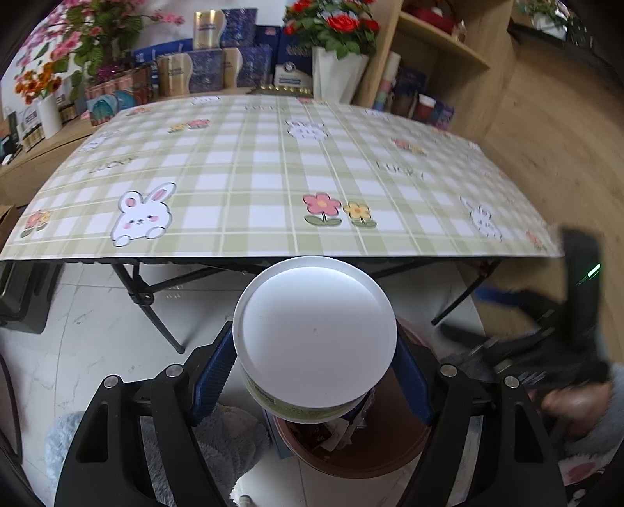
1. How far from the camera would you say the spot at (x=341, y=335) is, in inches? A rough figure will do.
Roughly 4 in
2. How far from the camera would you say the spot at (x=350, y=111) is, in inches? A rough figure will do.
Roughly 21 in
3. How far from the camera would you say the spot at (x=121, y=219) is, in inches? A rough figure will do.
Roughly 8 in
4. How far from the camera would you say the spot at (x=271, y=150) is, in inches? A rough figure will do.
Roughly 12 in
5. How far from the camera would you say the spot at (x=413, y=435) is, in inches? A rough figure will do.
Roughly 10 in
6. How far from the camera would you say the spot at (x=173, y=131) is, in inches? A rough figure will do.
Roughly 13 in
